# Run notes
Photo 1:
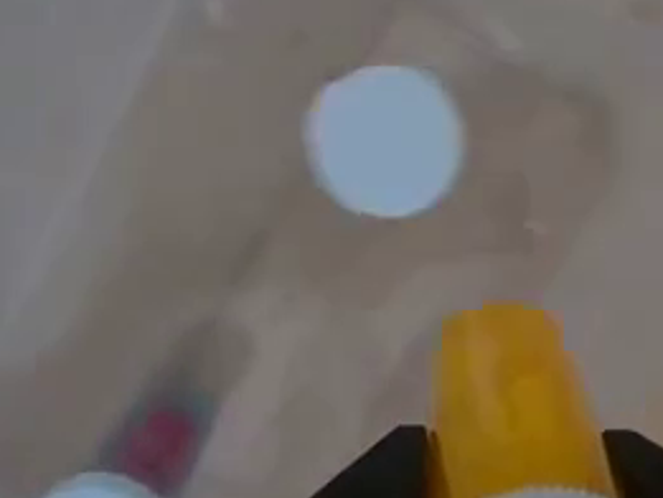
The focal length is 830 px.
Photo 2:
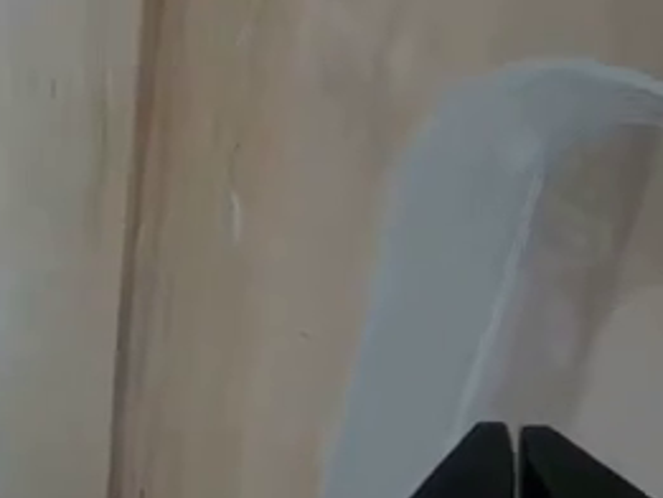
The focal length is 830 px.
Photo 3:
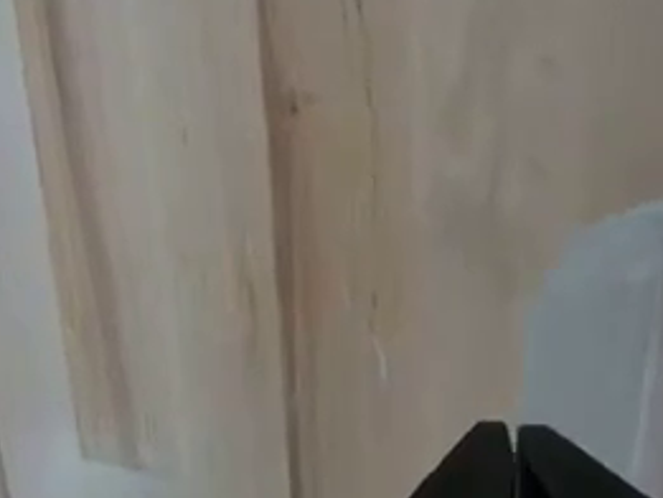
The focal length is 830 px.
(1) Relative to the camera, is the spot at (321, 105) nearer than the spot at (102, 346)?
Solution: Yes.
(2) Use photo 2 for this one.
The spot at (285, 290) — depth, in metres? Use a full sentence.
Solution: The spot at (285, 290) has a depth from the camera of 0.237 m.
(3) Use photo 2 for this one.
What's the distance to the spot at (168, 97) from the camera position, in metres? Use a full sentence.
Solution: The spot at (168, 97) sits 0.238 m from the camera.
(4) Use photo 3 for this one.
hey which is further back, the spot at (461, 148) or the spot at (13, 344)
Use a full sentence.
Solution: Given the spot at (461, 148) and the spot at (13, 344), the farther one from the lens is the spot at (13, 344).
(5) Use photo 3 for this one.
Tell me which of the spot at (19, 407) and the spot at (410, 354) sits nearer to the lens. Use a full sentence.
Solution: Weighing the spot at (19, 407) against the spot at (410, 354) for camera distance, the nearer is the spot at (410, 354).
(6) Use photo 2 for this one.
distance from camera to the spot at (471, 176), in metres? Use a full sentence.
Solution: The spot at (471, 176) is at a depth of 0.209 m.
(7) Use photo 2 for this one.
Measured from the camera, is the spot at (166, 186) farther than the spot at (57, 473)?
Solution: No.
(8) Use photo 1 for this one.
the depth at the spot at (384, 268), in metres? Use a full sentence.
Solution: The scene depth at the spot at (384, 268) is 0.222 m.
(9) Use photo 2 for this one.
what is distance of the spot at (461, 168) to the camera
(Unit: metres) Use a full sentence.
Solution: The spot at (461, 168) is at a depth of 0.209 m.
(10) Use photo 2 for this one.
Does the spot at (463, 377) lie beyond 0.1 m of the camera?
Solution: Yes.
